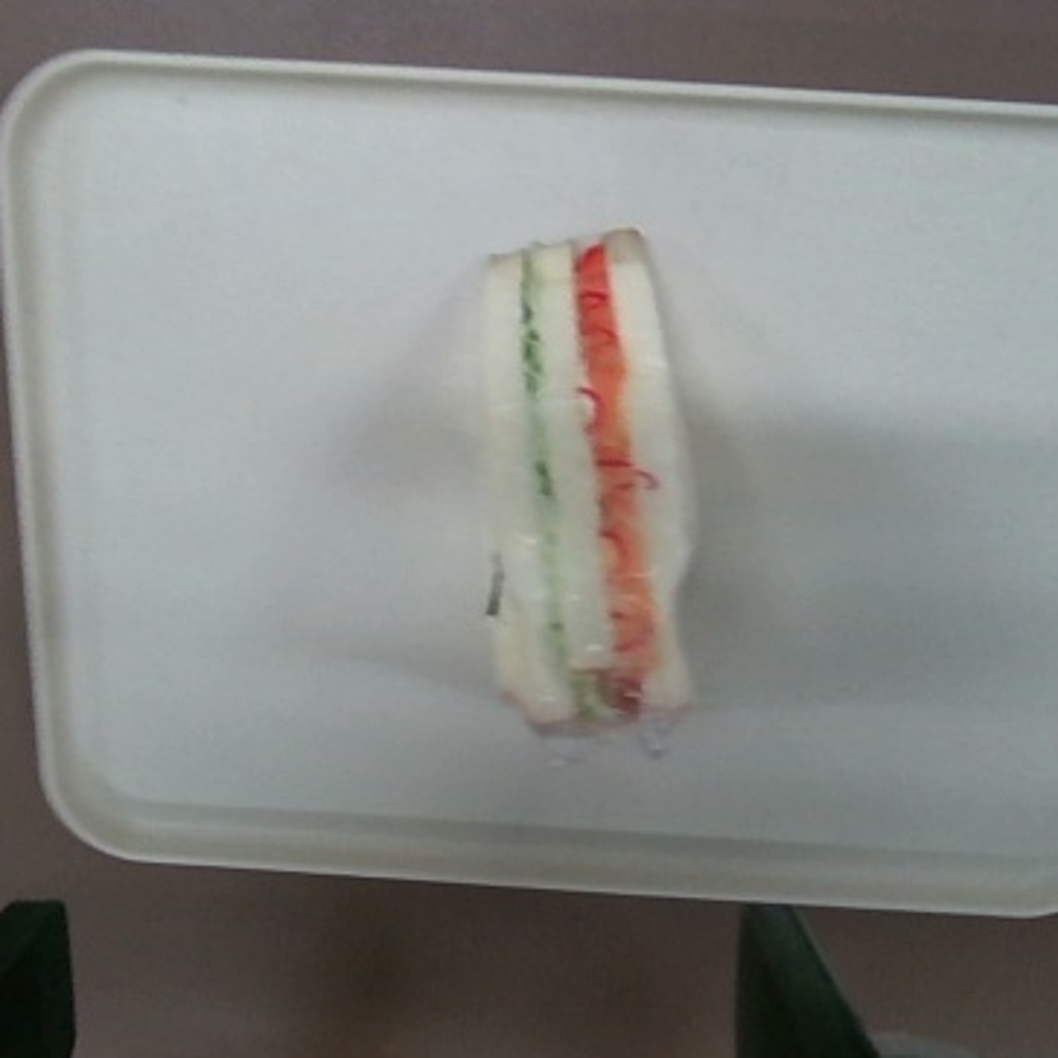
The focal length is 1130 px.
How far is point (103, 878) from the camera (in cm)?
41.7
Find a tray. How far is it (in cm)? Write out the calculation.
Location: (170, 424)
Opposite edges: (603, 890), (650, 84)
Apparent size = √((650 − 603)² + (890 − 84)²) = 807 px
True size ≈ 26.7 cm
Distance from the camera = focal length × true size / apparent size = 1130 × 26.7 / 807 = 37.4 cm
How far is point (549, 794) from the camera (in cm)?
39.8
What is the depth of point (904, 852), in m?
0.40
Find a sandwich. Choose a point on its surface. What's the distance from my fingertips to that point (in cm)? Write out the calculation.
Where the fingertips would meet: pixel (413, 916), depth ≈ 16.3 cm
Sandwich: pixel (575, 488), depth ≈ 29.4 cm
Ahead = object depth − fingertip depth = 29.4 − 16.3 = 13.1 cm
Right of the fingertips ≈ 3.2 cm
Down from the fingertips ≈ -7.0 cm
Straight-line distance = √(ahead² + right² + down²) = √(13.1² + 3.2² + (-7.0)²) = 15.2 cm
